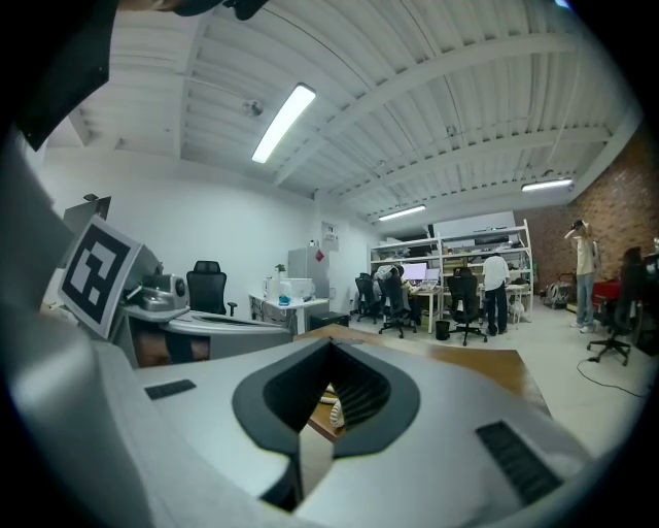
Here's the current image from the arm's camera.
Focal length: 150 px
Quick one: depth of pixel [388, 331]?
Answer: 246 centimeters
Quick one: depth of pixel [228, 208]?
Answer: 199 centimeters
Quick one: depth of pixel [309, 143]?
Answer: 176 centimeters
